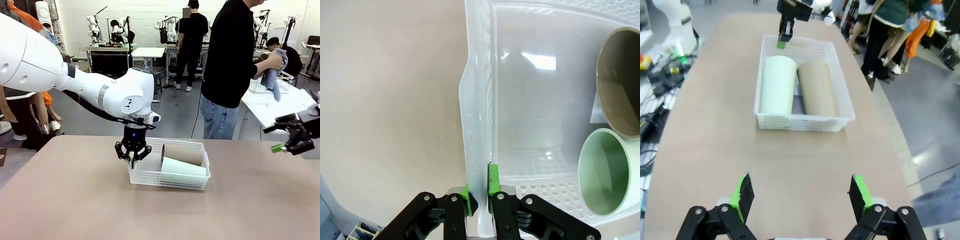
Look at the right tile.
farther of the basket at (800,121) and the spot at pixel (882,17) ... The spot at pixel (882,17).
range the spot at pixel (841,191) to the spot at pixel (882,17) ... 1709mm.
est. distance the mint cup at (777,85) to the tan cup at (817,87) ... 91mm.
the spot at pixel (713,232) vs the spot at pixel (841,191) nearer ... The spot at pixel (713,232).
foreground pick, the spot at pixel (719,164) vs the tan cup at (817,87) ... The spot at pixel (719,164).
